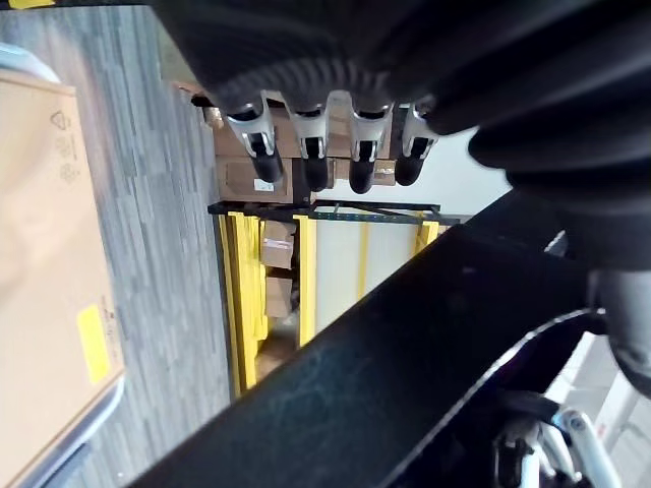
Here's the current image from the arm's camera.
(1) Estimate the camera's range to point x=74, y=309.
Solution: 37.5 centimeters
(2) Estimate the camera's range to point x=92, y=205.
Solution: 39.7 centimeters
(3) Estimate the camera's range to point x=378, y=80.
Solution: 8.5 centimeters
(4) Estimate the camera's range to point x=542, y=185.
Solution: 8.1 centimeters
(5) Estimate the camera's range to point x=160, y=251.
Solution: 137.3 centimeters
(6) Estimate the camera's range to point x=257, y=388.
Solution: 10.1 centimeters
